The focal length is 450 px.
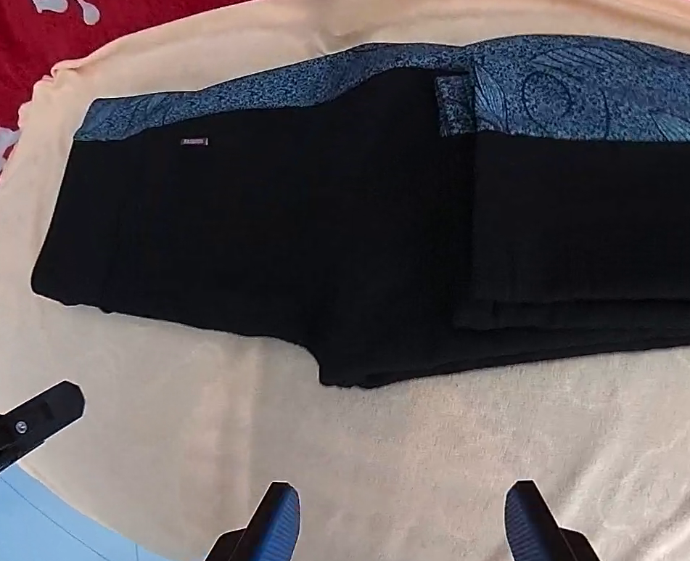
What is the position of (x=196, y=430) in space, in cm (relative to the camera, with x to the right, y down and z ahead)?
(-10.9, 10.2, 29.6)

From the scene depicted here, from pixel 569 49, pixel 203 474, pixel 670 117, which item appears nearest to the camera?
pixel 670 117

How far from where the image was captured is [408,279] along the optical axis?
0.21 meters

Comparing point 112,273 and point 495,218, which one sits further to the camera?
point 112,273

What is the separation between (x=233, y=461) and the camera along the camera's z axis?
11.11 inches

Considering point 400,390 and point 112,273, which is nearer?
point 400,390

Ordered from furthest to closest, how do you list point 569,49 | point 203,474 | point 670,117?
point 203,474 > point 569,49 > point 670,117

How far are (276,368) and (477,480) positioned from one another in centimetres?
14.2

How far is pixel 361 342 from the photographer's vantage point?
8.52 inches

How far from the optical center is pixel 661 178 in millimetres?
164

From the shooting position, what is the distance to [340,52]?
28.7 cm

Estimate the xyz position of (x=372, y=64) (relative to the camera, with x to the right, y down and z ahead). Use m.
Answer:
(0.013, -0.140, 0.262)

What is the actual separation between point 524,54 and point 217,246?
0.22m

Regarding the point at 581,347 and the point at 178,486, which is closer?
the point at 581,347

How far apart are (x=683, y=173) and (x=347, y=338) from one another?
0.605 ft

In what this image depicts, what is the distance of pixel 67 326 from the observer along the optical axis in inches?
13.70

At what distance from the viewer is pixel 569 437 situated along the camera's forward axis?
188 mm

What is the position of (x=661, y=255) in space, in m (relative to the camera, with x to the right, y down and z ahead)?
(0.130, -0.017, 0.153)

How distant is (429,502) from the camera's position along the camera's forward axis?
213 mm

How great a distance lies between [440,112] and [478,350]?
133 mm

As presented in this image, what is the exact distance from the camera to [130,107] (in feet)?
1.08

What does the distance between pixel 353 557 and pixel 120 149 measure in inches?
13.79

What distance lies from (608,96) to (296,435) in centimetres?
26.2
